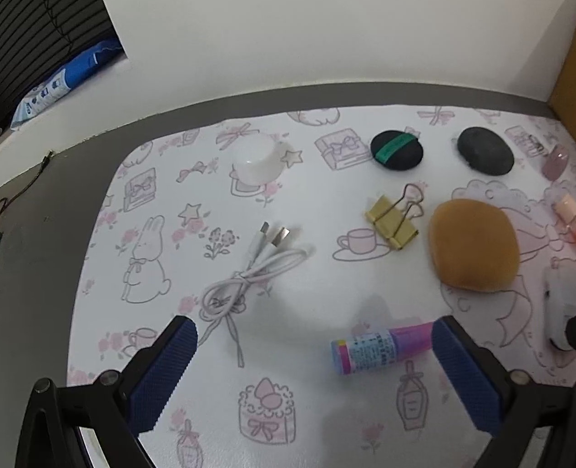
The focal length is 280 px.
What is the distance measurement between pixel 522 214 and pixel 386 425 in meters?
0.176

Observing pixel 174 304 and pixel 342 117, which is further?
pixel 342 117

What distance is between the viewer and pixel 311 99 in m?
0.249

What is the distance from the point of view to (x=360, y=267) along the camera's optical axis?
0.160 m

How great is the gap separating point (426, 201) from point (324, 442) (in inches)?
6.45

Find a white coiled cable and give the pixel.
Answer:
(247, 279)

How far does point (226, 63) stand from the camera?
0.794 feet

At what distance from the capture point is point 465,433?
0.100 m

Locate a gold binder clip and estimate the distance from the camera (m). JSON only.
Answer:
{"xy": [392, 218], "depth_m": 0.164}

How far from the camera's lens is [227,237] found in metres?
0.185

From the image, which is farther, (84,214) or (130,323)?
(84,214)

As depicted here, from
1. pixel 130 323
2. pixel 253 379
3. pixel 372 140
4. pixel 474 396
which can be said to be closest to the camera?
pixel 474 396

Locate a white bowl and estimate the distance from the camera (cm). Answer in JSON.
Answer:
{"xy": [258, 158], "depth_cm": 18.4}

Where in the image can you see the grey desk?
(26, 227)

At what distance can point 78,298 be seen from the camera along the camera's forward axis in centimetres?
18.3

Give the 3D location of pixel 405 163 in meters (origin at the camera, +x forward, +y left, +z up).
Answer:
(0.183, -0.083, 0.051)

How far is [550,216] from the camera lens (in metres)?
0.149

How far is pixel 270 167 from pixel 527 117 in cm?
29.1

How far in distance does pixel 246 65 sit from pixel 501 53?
279 mm

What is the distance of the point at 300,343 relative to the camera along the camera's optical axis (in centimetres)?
14.4

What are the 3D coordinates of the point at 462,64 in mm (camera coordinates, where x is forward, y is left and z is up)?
(217, -182, 186)
